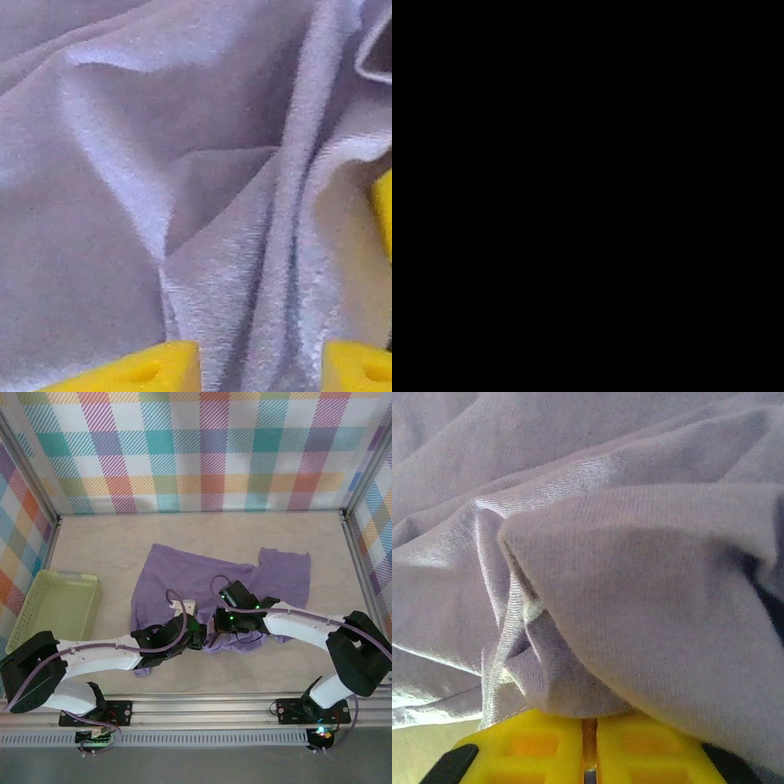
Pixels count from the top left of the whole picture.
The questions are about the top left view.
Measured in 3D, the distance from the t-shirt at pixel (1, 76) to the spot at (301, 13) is 81 mm.
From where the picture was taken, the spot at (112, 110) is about 149 mm away.
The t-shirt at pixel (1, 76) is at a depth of 151 mm.
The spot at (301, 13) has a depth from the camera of 168 mm.
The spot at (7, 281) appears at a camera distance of 138 mm.
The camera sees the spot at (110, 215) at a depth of 148 mm.
